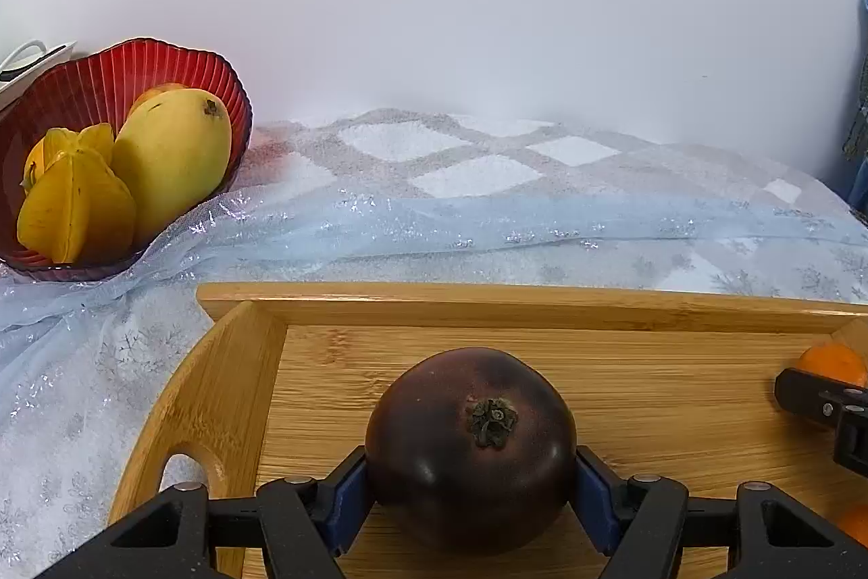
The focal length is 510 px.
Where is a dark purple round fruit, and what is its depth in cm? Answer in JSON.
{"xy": [471, 448], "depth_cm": 12.5}
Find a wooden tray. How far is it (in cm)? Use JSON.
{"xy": [546, 313], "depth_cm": 22.6}
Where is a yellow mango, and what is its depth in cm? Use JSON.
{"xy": [174, 157], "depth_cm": 23.6}
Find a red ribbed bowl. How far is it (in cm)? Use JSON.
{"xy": [140, 53], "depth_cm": 29.1}
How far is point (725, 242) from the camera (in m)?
0.330
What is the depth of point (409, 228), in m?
0.280
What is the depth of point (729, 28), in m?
0.441
